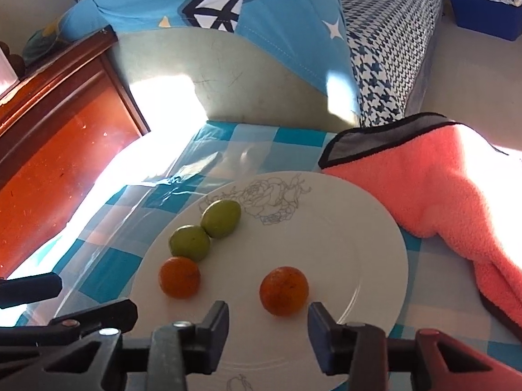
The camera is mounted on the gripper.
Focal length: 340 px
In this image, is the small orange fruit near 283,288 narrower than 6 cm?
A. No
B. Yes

B.

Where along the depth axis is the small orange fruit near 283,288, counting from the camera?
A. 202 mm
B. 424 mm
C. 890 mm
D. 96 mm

A.

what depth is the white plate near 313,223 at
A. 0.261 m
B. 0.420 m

A.

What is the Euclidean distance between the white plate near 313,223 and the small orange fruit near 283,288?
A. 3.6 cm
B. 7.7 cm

B.

